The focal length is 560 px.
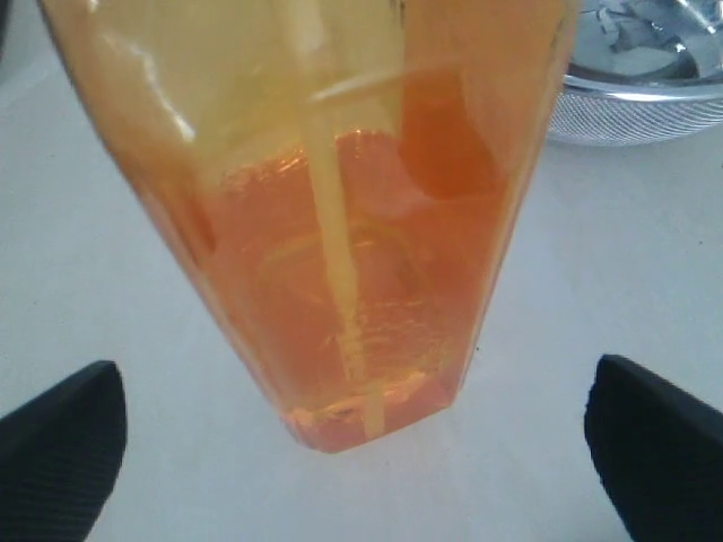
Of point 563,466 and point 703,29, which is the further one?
point 703,29

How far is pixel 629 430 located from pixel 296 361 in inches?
3.15

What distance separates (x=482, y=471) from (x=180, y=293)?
15.9 cm

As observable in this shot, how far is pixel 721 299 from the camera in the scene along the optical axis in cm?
25.6

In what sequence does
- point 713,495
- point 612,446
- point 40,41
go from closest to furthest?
1. point 713,495
2. point 612,446
3. point 40,41

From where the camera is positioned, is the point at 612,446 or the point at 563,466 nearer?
the point at 612,446

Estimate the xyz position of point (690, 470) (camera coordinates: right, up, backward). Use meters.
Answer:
(0.047, -0.031, -0.080)

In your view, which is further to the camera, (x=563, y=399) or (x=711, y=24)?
(x=711, y=24)

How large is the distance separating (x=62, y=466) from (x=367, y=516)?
155mm

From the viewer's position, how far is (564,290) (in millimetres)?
262

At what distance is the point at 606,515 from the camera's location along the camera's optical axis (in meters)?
0.211

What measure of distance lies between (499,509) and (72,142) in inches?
11.60

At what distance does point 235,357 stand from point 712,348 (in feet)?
0.685

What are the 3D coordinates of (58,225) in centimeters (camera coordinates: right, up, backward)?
(-15.8, 1.3, -29.5)

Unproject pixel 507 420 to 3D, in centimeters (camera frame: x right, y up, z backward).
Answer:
(6.1, -7.1, -23.1)

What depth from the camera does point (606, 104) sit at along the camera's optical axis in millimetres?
226

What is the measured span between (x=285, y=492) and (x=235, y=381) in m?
0.052

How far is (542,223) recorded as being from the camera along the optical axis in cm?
28.3

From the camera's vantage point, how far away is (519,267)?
270mm

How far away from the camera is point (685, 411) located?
8.3 centimetres

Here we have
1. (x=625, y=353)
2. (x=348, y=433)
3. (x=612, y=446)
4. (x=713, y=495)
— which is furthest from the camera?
(x=625, y=353)

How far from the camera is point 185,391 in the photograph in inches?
9.61

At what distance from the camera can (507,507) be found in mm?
214
